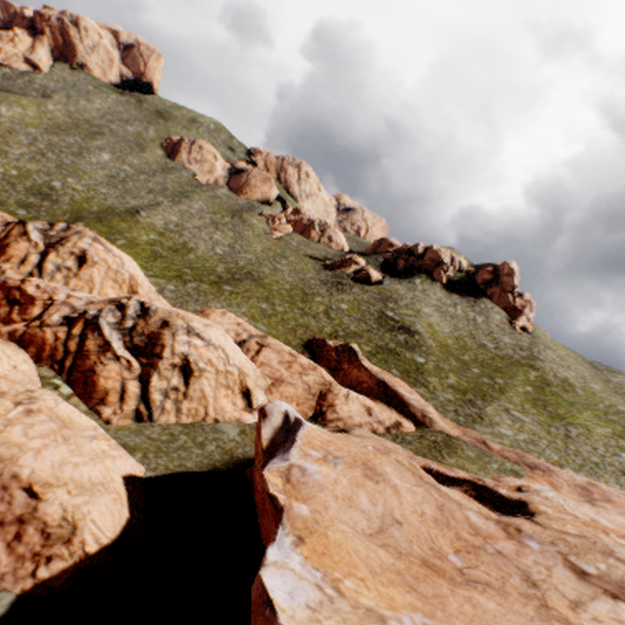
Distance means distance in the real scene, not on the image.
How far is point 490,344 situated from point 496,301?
597 inches

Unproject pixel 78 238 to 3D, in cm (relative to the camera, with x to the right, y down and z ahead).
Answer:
(-1965, -595, 4554)

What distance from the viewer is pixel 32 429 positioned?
23.6 meters

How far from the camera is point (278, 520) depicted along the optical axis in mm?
15692

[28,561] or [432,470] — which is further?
[432,470]

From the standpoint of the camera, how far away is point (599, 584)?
1736 centimetres

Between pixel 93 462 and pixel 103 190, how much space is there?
213 ft

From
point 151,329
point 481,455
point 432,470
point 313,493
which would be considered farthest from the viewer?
point 481,455

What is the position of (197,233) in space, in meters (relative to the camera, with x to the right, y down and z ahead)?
(-16.51, -10.92, 77.99)

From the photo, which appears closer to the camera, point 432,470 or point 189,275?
point 432,470

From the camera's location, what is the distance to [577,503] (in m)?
32.4

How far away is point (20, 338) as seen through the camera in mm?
33283

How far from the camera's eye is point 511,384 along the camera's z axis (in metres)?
55.3

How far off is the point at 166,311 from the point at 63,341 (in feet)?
21.5

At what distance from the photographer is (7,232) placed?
44994 millimetres

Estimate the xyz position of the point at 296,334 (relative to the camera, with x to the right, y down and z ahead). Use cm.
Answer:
(-159, 256, 5520)

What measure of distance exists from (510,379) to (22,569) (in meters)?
49.9

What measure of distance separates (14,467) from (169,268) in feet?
144

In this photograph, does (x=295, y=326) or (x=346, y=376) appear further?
(x=295, y=326)

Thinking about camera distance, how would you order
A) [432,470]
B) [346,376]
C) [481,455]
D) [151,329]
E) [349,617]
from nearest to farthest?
[349,617] < [432,470] < [151,329] < [481,455] < [346,376]

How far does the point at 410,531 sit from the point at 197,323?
2255cm

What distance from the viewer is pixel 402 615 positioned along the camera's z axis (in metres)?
12.2

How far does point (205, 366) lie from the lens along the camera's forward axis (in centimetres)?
3482
